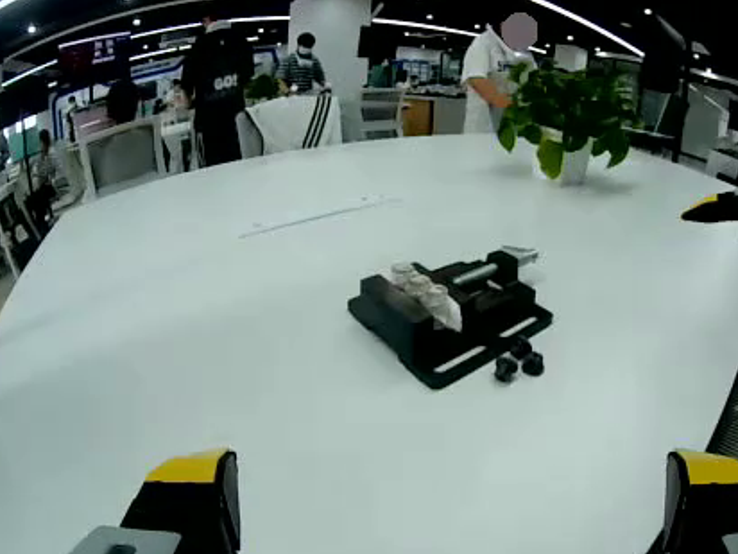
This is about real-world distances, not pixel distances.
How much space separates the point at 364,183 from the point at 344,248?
1.021 ft

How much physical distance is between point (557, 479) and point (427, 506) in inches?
3.27

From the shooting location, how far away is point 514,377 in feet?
0.890

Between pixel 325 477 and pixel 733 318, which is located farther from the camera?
pixel 733 318

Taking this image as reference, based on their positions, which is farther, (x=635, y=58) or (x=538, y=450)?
(x=635, y=58)

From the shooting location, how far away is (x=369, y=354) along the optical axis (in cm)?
30.8

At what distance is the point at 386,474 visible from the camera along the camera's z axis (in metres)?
0.207

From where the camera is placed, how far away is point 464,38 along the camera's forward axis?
530.9 cm

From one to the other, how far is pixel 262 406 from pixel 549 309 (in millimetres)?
282

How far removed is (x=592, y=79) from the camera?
65.6 centimetres

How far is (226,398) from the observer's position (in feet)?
0.879

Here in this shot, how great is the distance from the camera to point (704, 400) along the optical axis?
21.2 cm

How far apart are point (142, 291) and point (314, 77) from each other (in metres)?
4.162

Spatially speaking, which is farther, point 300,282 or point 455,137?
point 455,137

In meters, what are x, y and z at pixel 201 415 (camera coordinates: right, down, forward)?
(-0.130, 0.099, 0.253)

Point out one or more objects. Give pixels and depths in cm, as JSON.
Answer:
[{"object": "vise", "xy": [450, 311], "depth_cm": 28.5}]

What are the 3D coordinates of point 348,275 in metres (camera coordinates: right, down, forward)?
(-0.023, -0.002, 0.429)

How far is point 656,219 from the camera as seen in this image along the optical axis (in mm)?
605
